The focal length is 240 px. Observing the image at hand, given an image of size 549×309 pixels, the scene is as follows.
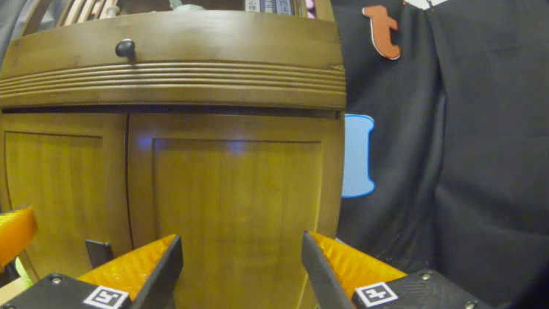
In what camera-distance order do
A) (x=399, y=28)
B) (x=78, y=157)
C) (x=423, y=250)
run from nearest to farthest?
(x=78, y=157) → (x=423, y=250) → (x=399, y=28)

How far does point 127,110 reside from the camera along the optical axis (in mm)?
247

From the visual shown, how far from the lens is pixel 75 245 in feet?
0.771

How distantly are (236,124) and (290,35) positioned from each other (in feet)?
0.502

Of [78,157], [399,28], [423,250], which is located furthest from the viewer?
[399,28]

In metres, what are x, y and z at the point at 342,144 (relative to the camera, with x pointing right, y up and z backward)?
(0.087, 0.014, -0.293)

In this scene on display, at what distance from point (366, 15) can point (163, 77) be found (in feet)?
3.168

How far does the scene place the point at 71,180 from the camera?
0.232 m

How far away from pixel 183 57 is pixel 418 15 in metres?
1.273

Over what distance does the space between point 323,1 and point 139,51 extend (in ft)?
0.999

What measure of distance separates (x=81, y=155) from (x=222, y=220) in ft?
0.697

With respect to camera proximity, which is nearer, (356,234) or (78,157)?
(78,157)

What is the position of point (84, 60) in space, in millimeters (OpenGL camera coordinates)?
(-257, 145, -221)

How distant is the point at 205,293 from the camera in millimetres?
282

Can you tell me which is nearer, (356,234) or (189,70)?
(189,70)

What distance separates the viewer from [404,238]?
0.818m

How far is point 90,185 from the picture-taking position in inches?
9.42

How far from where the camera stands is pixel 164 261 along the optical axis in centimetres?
11.0

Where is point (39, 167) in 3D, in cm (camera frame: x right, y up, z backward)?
(-34.2, -3.1, -21.8)

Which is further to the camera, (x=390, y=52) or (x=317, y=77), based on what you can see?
(x=390, y=52)

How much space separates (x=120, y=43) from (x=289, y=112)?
23.7 centimetres

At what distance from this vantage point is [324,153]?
0.950 ft

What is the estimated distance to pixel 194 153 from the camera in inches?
10.48
